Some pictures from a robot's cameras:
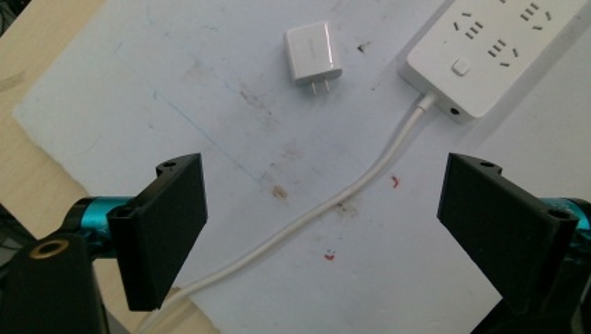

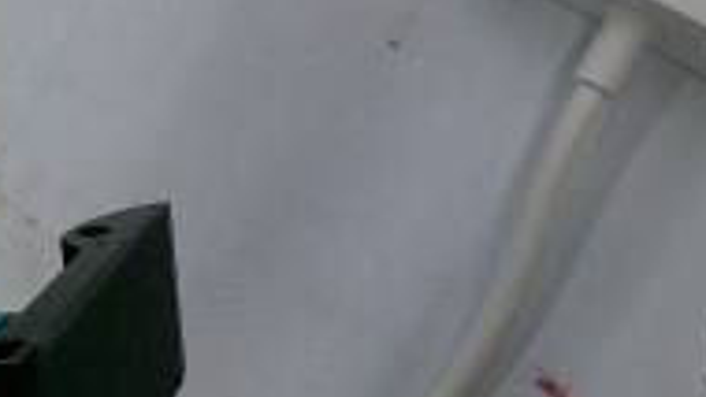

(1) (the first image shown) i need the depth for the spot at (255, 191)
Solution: Approximately 0.303 meters.
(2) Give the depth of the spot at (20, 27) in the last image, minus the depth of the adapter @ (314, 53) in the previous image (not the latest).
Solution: -0.062 meters.
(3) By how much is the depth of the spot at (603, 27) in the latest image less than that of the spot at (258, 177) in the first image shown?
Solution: 0.128 meters.
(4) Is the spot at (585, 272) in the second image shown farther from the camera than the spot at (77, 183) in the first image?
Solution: No.
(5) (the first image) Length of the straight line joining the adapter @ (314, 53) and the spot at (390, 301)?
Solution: Approximately 0.245 meters.
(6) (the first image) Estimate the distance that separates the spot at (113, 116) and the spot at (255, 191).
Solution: Approximately 0.172 meters.
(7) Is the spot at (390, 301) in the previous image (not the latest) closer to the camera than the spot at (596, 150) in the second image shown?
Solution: No.
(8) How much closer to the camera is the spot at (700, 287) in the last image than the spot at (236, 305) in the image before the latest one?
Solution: 0.115 meters.
